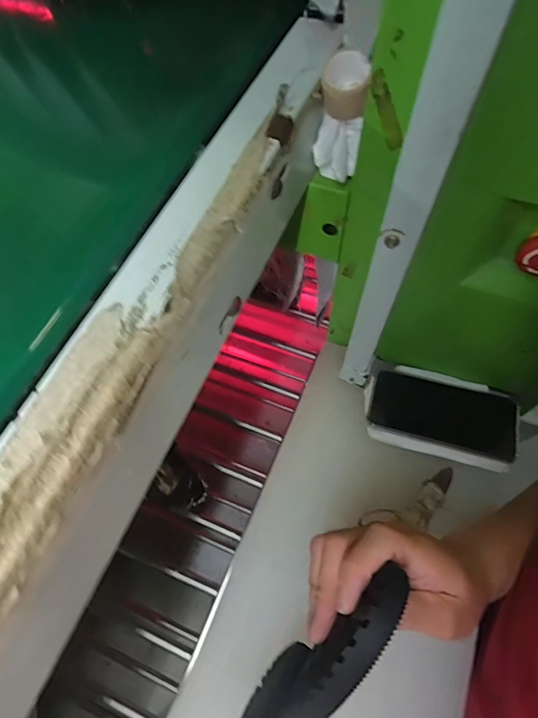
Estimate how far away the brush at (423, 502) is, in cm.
45.7
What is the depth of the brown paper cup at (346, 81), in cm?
29.3
